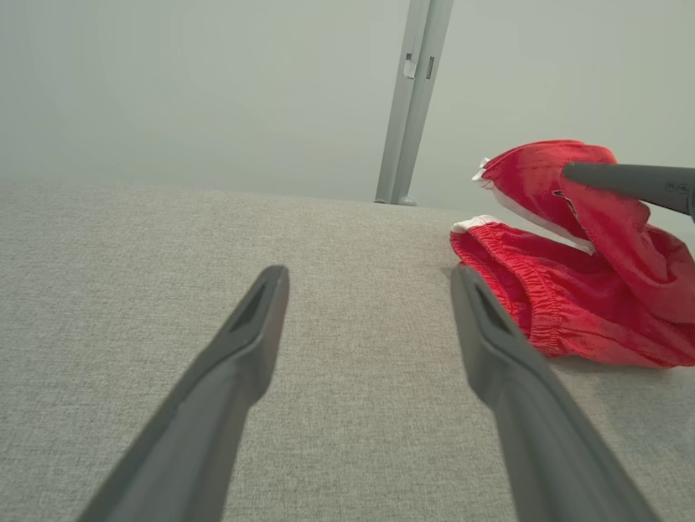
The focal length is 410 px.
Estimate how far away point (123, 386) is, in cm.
21.9
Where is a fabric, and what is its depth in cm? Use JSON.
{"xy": [609, 302], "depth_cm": 27.2}
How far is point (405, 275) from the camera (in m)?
0.341
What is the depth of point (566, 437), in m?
0.063
